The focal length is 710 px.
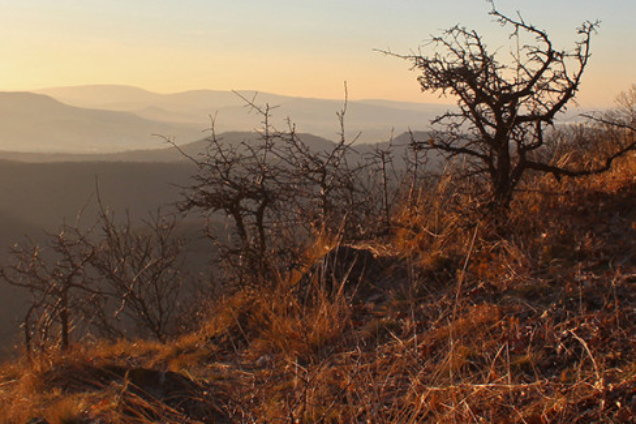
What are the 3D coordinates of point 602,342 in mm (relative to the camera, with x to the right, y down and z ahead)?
(1467, 665, 3780)

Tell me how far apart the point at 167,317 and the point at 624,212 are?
15.1 meters

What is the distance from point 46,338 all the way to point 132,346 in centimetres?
234

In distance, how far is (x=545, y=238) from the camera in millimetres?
5329

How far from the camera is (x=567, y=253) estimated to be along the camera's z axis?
5.11 metres

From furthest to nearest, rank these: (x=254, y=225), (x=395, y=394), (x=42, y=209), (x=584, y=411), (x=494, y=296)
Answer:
(x=42, y=209), (x=254, y=225), (x=494, y=296), (x=395, y=394), (x=584, y=411)

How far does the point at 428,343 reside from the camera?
14.4 feet

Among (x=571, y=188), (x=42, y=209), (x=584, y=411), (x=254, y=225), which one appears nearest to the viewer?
(x=584, y=411)

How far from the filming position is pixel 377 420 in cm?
335

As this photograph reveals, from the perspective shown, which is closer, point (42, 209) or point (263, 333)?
point (263, 333)

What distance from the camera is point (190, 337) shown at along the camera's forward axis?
24.0 feet

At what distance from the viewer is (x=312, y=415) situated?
3.51 metres

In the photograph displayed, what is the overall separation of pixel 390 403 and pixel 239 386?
1355 millimetres

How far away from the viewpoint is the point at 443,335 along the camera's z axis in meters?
4.44

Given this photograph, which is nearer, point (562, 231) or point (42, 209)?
point (562, 231)

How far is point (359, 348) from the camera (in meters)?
4.17

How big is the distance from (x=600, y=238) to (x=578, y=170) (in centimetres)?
97

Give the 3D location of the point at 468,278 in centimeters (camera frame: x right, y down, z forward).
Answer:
(109, 47, 523)

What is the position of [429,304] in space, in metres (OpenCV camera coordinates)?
(0.78, 0.65, 5.11)

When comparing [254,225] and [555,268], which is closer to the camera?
[555,268]

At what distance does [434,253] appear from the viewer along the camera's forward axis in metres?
5.80

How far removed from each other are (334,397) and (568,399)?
1.24 m

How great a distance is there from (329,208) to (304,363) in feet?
12.7
